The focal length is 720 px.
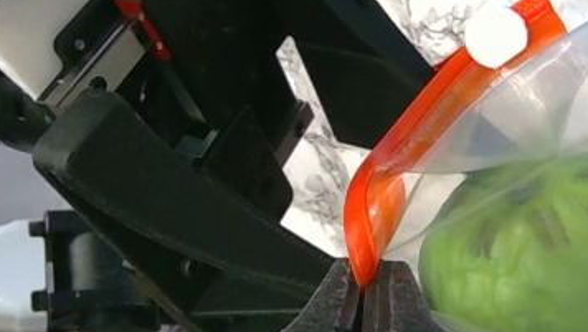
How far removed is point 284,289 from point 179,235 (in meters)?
0.031

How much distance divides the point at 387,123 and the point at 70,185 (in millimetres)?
112

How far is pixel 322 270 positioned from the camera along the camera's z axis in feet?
0.615

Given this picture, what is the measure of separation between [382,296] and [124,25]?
0.104 m

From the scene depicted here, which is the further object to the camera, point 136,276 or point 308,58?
point 308,58

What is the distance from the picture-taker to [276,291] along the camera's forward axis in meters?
0.205

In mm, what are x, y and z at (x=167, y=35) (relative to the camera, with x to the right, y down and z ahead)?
(-31, -33, 188)

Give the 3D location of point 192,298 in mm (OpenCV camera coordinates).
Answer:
(-28, 38, 210)

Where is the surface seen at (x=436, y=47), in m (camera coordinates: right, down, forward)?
(0.092, -0.076, 0.454)

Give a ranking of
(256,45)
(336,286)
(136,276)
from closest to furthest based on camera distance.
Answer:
(336,286) < (136,276) < (256,45)

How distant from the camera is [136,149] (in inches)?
6.58

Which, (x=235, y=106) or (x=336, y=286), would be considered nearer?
(x=336, y=286)

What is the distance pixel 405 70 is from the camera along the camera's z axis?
21.6 cm

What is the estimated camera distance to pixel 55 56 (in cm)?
17.7

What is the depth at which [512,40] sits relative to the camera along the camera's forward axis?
0.171 meters

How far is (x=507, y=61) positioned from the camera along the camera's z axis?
176 mm

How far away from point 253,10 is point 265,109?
0.036 m

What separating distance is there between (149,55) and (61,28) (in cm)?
2.5

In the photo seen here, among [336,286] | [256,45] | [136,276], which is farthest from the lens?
[256,45]

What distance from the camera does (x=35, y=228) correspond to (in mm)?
473

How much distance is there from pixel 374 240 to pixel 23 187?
0.667 meters

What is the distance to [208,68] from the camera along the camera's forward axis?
0.666 ft
